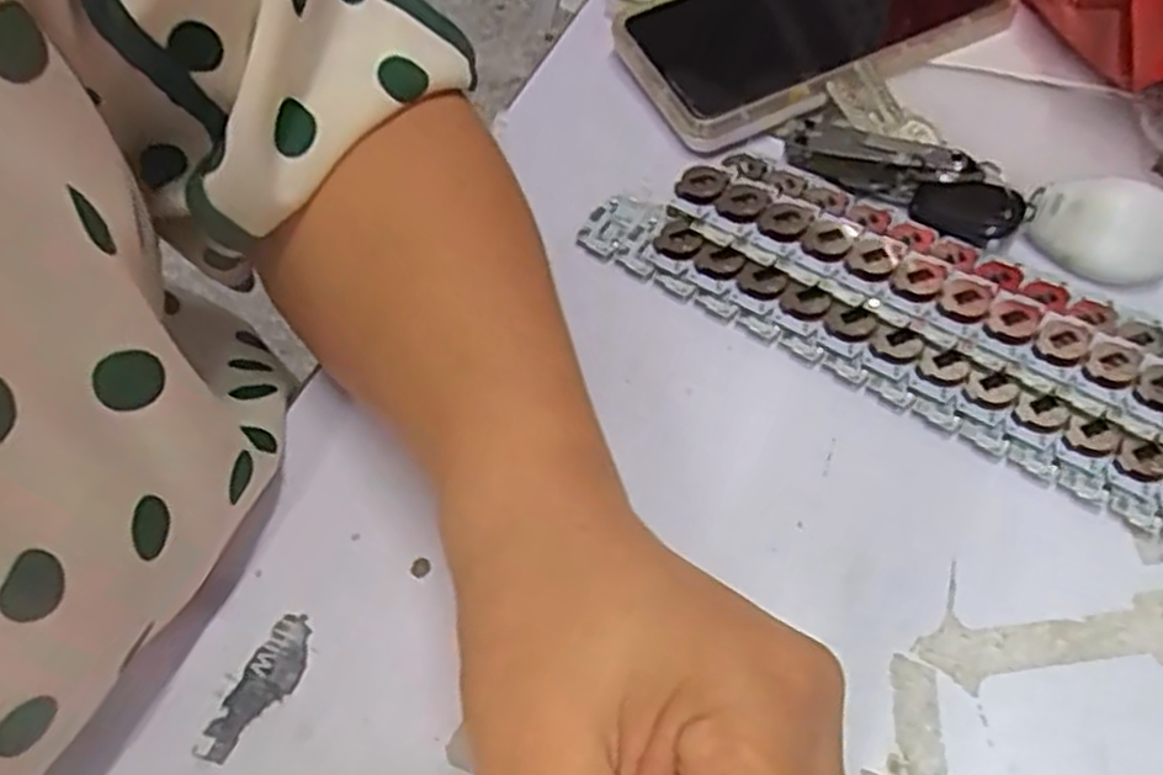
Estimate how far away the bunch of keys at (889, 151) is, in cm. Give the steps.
Opposite edges: (827, 92), (1006, 238)
Actual span ≈ 9.1 cm
Apparent span = sqrt((1006 - 827)^2 + (238 - 92)^2) = 231 px
Focal length ≈ 890 px
Distance from the camera = focal length * actual span / apparent span = 890 * 9.1 / 231 = 35.1 cm
